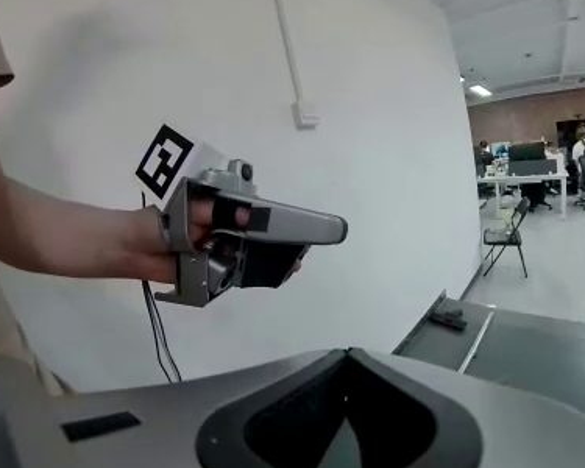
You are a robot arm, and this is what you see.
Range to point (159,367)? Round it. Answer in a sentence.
The camera depth at point (159,367) is 60cm.
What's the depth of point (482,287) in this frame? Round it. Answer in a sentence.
Seen from the camera, point (482,287) lies at a depth of 180cm.
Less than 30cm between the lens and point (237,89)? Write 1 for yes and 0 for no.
0
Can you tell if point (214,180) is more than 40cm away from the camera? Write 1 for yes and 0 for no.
0
